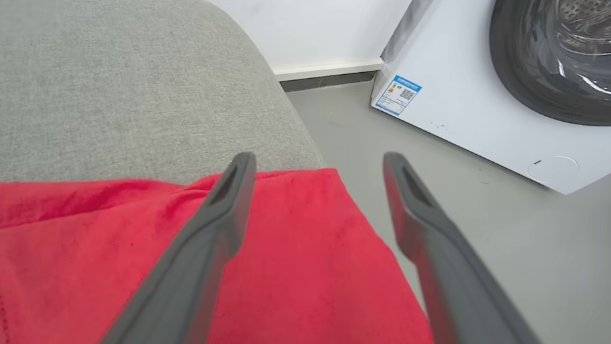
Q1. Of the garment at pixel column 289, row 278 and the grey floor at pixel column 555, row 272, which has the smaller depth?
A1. the garment

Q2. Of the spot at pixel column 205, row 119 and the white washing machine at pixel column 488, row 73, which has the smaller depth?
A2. the spot at pixel column 205, row 119

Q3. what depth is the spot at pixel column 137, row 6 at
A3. 28.8 cm

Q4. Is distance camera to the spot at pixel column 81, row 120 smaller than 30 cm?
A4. yes

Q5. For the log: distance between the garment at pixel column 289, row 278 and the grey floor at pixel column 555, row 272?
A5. 87.3 cm

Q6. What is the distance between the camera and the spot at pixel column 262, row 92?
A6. 28.4 cm

